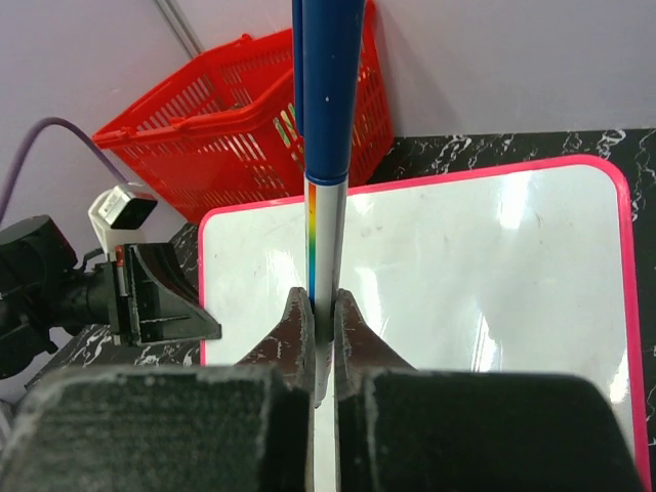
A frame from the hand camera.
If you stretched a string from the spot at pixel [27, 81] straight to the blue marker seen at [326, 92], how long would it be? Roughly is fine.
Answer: 809mm
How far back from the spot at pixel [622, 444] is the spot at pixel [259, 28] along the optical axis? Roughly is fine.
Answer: 706mm
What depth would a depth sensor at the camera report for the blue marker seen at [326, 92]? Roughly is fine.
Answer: 78mm
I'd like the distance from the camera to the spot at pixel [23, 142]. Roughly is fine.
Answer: 662mm
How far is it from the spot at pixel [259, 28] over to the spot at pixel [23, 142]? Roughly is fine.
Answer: 453mm
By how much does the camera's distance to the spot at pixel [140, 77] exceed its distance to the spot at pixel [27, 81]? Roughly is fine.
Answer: 129mm
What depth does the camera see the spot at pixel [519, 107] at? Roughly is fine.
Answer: 583mm
